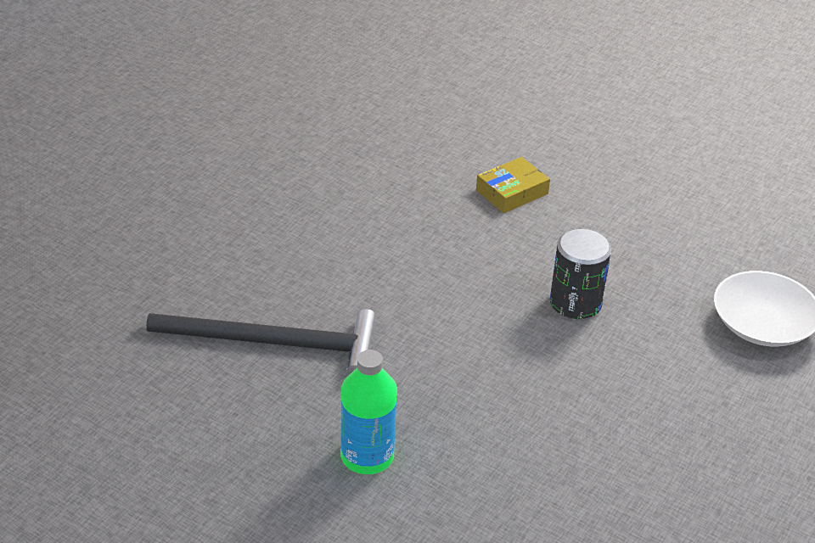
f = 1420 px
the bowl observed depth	7 feet
